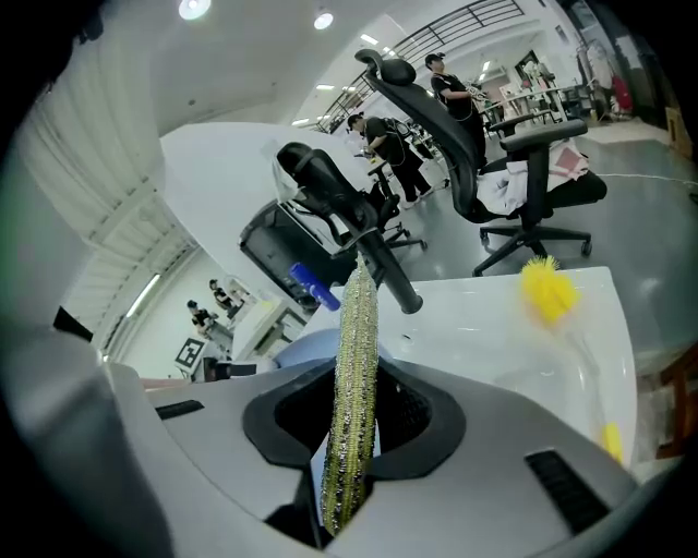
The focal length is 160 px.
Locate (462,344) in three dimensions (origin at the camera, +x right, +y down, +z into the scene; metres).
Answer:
(0.158, 0.101, 0.213)

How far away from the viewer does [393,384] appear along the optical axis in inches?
2.82

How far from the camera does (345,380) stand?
0.238 ft

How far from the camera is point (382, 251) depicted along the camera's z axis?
0.255 metres

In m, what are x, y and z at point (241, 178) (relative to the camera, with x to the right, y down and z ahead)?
(-1.452, -1.254, 1.625)

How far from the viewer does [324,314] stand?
1.719 feet

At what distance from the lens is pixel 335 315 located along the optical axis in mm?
486

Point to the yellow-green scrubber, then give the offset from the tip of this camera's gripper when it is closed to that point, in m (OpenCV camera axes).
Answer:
(354,359), offset (0.006, -0.013, -0.030)

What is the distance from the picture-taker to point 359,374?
0.241 ft

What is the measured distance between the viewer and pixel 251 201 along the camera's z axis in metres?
1.660

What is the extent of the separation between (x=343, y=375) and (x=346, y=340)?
18 mm

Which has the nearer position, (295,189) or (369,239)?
(369,239)

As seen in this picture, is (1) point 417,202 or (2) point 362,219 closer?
(2) point 362,219

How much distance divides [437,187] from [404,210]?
0.637 metres

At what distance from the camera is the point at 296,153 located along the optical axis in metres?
0.803

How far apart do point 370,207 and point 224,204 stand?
1673 mm

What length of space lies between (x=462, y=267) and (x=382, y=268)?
899 mm

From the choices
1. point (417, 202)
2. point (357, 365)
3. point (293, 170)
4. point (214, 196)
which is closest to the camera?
point (357, 365)
